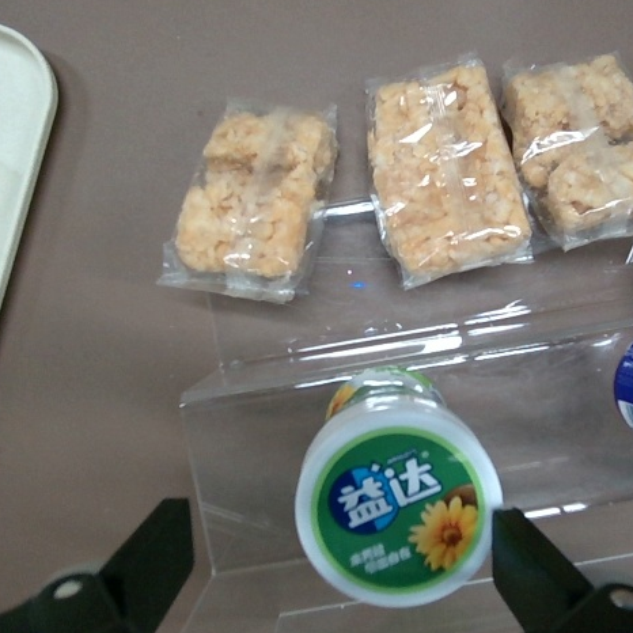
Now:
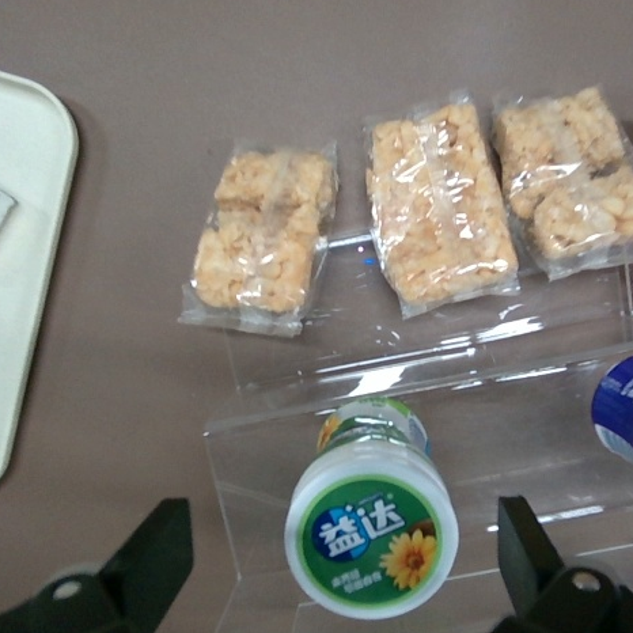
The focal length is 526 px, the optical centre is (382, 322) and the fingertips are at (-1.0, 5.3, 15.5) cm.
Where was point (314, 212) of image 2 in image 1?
[311, 173]
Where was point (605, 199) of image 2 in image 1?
[624, 164]
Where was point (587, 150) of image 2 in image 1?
[604, 117]
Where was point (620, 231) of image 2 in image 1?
out of view
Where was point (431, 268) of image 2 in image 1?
[436, 234]
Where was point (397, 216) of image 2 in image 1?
[400, 181]
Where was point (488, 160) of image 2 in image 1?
[499, 124]
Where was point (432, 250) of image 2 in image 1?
[438, 216]
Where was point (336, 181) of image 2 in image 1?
[335, 146]
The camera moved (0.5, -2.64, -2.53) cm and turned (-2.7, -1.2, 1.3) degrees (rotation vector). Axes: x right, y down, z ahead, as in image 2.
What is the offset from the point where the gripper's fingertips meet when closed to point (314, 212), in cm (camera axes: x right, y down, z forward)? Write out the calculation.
Same point in image 1: (311, 173)
Lens distortion: small
Without the rotation = (311, 173) rotated by (2.7, 1.2, -1.3) degrees = (318, 148)
Parallax in y = 148 − 212 = -64 px
Pixels from centre = 148 − 322 = -174 px
Depth = (focal length × move down − pixels from centre × move ahead) / parallax = (526 × (-2.64) − (-174) × (-2.53)) / (-64) = (-1388.64 − 440.22) / (-64) = -1828.86 / (-64) = 28.6 cm
Right of the camera = (x − centre x) × depth / focal length = (314 − 382) × 28.6 / 526 = -3.7 cm
Down from the camera = (y − centre y) × depth / focal length = (212 − 322) × 28.6 / 526 = -6.0 cm
Offset = (right, down, depth) − fingertips = (-3.7, -6.0, 28.6) − (-1.0, 5.3, 15.5) = (-2.7, -11.3, 13.1) cm
If I closed now, would that point be between the fingertips? no
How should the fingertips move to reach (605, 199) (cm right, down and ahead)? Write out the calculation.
Same point in image 1: (624, 164)
Lens distortion: small
Without the rotation = (624, 164) rotated by (2.7, 1.2, -1.3) degrees = (637, 129)
Parallax in y = 129 − 199 = -70 px
Pixels from centre = 129 − 322 = -193 px
Depth = (focal length × move down − pixels from centre × move ahead) / parallax = (526 × (-2.64) − (-193) × (-2.53)) / (-70) = (-1388.64 − 488.29) / (-70) = -1876.93 / (-70) = 26.8 cm
Right of the camera = (x − centre x) × depth / focal length = (605 − 382) × 26.8 / 526 = 11.4 cm
Down from the camera = (y − centre y) × depth / focal length = (199 − 322) × 26.8 / 526 = -6.3 cm
Offset = (right, down, depth) − fingertips = (11.4, -6.3, 26.8) − (-1.0, 5.3, 15.5) = (12.4, -11.6, 11.3) cm
If I closed now, would that point be between the fingertips? no
